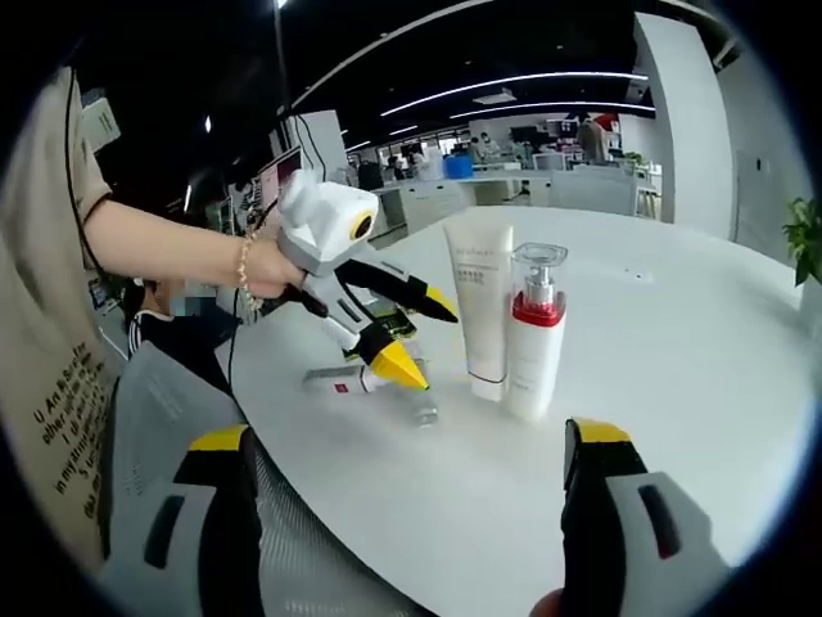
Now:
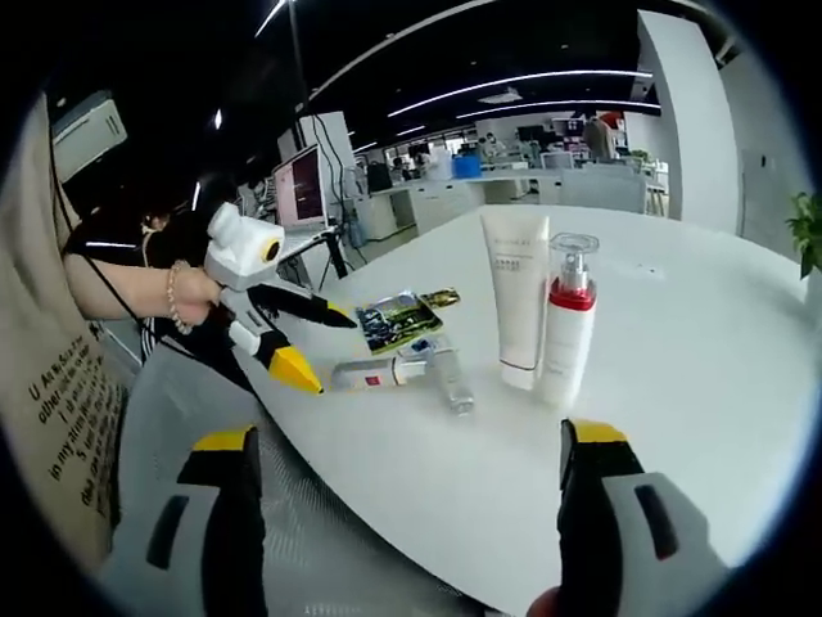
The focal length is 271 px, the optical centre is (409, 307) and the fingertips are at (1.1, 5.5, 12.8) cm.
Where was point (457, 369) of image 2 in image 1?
[427, 379]
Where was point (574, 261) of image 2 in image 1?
[539, 274]
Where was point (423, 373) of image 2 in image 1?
[391, 382]
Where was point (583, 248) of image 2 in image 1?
[549, 260]
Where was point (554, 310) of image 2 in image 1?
[517, 325]
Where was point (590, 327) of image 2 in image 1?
[558, 341]
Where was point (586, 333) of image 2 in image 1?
[553, 348]
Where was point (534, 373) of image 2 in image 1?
[503, 385]
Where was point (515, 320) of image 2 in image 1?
[480, 333]
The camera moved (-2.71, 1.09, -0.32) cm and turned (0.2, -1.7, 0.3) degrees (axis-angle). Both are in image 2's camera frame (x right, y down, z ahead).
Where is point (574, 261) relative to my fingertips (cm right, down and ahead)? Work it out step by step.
Match in image 1: (539, 274)
Lens distortion: too large to triangulate
Depth by eye ≈ 16.7 cm
Right of the camera ≈ 11.9 cm
Down from the camera ≈ -3.3 cm
From the fingertips = (right, down, depth) - fingertips = (11.9, -3.3, 16.7) - (1.1, 5.5, 12.8) = (10.8, -8.8, 3.9) cm
Between the fingers? no
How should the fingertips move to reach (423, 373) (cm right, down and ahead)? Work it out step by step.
Match in image 1: (391, 382)
Lens distortion: small
Without the rotation = (391, 382) rotated by (-0.2, 1.7, -0.3) degrees = (399, 383)
Shift in x = 399 - 423 = -24 px
Pixels from centre = 399 - 409 = -10 px
Depth = (focal length * move right - pixels from centre * move ahead) / shift = (271 * (-2.71) - (-10) * (-0.32)) / (-24) = (-734.41 - 3.2) / (-24) = -737.61 / (-24) = 30.7 cm
Right of the camera ≈ 1.6 cm
Down from the camera ≈ 7.7 cm
From the fingertips = (right, down, depth) - fingertips = (1.6, 7.7, 30.7) - (1.1, 5.5, 12.8) = (0.5, 2.2, 17.9) cm
Between the fingers? no
